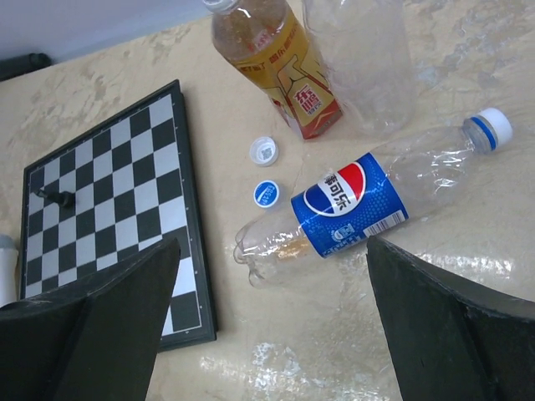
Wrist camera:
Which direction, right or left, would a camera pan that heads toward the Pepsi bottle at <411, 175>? Right
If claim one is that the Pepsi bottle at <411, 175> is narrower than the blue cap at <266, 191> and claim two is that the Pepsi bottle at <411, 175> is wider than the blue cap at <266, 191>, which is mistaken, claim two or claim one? Claim one
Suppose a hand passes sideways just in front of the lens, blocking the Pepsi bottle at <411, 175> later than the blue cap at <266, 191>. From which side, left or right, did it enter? Left
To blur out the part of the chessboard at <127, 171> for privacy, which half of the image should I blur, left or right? Left
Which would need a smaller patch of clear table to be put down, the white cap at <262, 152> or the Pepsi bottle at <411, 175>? The white cap
